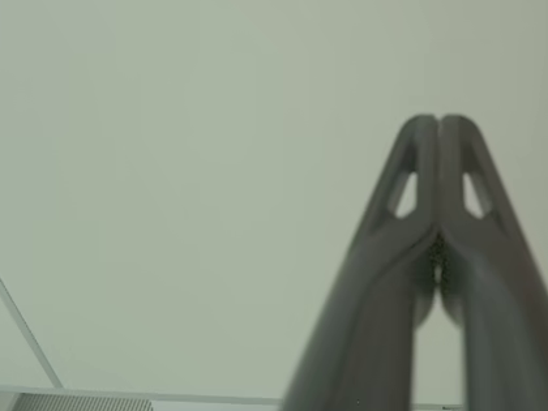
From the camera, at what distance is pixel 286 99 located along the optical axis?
83.5cm

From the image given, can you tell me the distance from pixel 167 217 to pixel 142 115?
0.620 feet

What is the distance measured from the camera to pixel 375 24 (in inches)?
28.51

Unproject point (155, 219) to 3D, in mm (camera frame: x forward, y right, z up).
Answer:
(1053, -169, -17)

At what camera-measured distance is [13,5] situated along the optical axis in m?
0.837

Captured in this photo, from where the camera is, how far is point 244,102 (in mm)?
855

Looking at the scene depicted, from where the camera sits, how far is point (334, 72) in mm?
787

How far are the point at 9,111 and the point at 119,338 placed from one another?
50.5 cm

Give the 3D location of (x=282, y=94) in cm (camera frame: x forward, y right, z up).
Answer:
(83.0, 1.0, 14.1)

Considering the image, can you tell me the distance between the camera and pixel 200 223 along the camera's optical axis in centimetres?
104.1

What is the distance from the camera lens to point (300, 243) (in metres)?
1.026

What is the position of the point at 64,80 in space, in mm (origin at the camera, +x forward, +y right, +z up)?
(901, -262, 165)

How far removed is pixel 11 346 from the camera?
137.1 centimetres

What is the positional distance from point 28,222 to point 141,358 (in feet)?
1.177

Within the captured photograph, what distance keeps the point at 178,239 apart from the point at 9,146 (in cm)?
26.5

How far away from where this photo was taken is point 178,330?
49.20 inches
